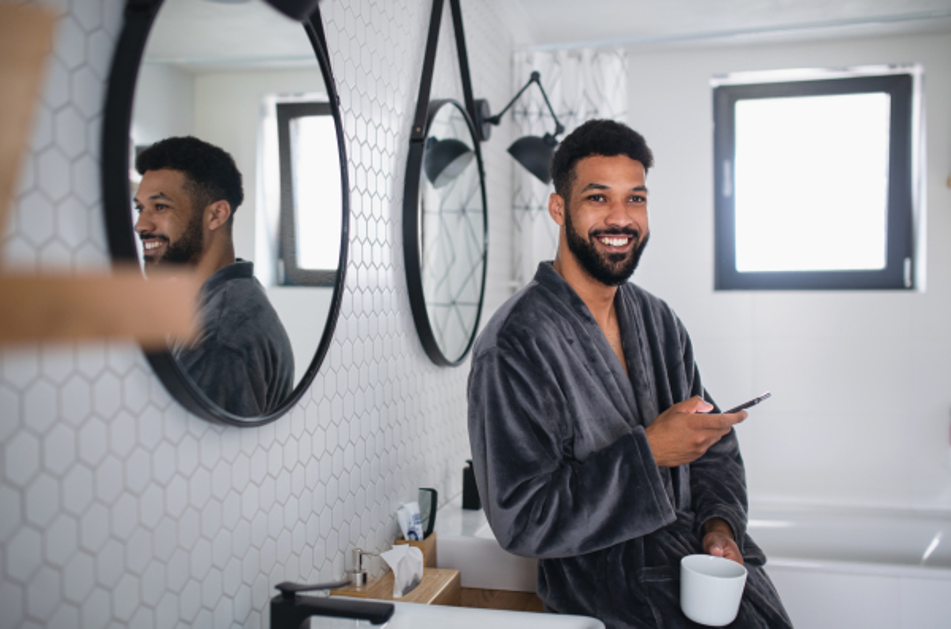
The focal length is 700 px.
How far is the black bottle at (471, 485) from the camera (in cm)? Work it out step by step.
Edge pixels: (471, 460), (471, 509)
Actual size: about 12.8 cm
Size in the image = 509 - 460 = 49 px
Distance from the camera = focal length * actual size / size in the image = 700 * 12.8 / 49 = 182.9 cm
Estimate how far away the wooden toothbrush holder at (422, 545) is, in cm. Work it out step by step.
Edge pixels: (394, 543), (436, 543)
Actual size: about 9.1 cm
Size in the image = 436 - 394 = 42 px
Distance from the camera = focal length * actual size / size in the image = 700 * 9.1 / 42 = 151.7 cm
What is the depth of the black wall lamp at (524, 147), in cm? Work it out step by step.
Edge pixels: (533, 71), (548, 184)
Actual size: about 38.3 cm
Size in the image = sqrt((548 - 533)^2 + (184 - 71)^2) = 114 px
Distance from the camera = focal length * actual size / size in the image = 700 * 38.3 / 114 = 235.2 cm
